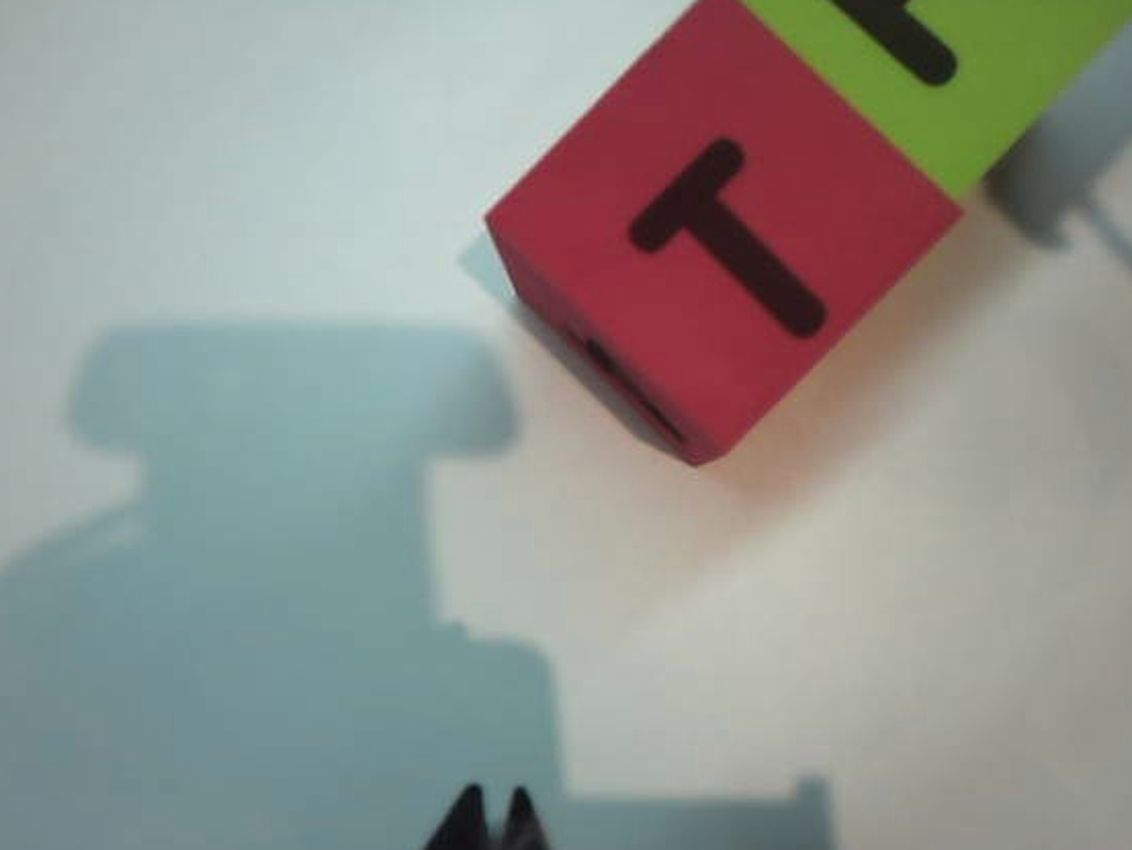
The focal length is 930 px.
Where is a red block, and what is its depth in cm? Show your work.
Location: (723, 216)
Edges: (592, 109), (833, 343)
Size in pixels = √((833 − 592)² + (343 − 109)²) = 336 px
Actual size ≈ 4.9 cm
Depth = focal length × actual size ÷ size in pixels = 930 × 4.9 ÷ 336 = 13.6 cm
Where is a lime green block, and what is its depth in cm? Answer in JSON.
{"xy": [1020, 41], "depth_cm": 13.5}
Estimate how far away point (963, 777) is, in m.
0.179
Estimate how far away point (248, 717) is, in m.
0.183
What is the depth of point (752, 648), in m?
0.182
